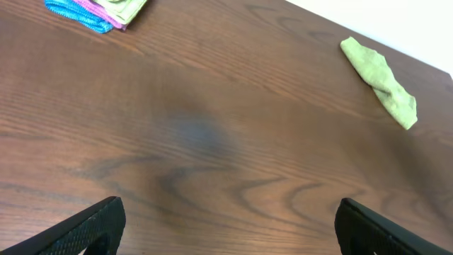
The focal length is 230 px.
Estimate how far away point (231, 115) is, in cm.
42.4
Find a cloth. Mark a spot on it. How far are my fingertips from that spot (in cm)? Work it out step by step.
Where the fingertips would meet: pixel (225, 209), depth: about 9.5 cm
Cloth: pixel (367, 60), depth: about 64.1 cm
Forward = object depth - fingertip depth = 64.1 - 9.5 = 54.6 cm
Right of the fingertips: about 39.1 cm
Down from the fingertips: about -22.4 cm
Straight-line distance = sqrt(forward^2 + right^2 + down^2) = sqrt(54.6^2 + 39.1^2 + (-22.4)^2) = 70.8 cm
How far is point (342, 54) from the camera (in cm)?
65.4
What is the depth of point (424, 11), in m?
0.684
